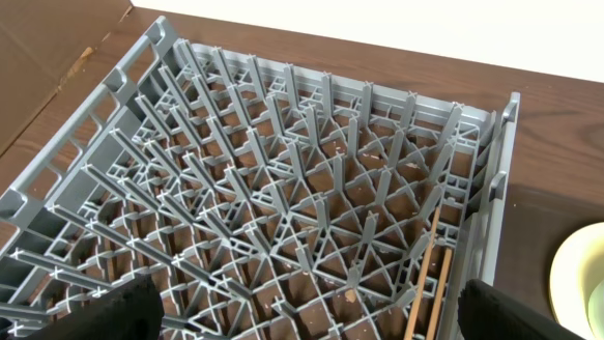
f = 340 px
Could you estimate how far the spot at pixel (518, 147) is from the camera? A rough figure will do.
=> 45 cm
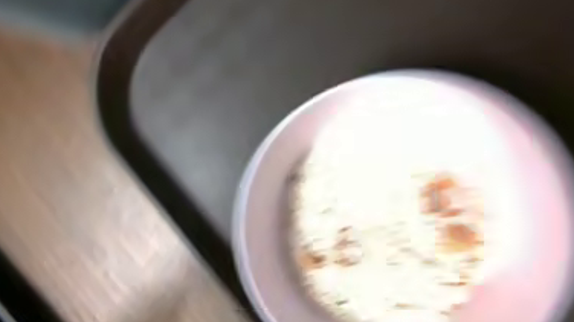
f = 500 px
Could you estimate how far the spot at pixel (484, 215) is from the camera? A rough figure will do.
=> 21 cm
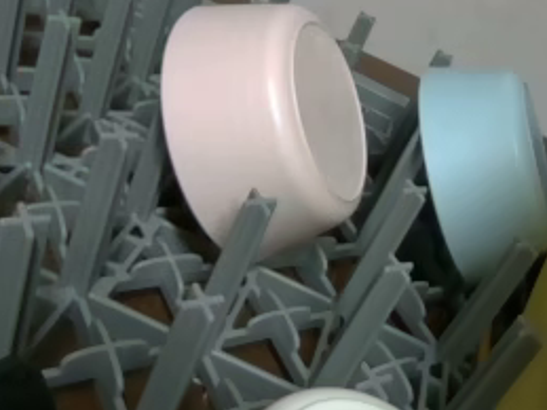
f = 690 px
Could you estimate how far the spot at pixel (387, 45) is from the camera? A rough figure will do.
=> 60 cm
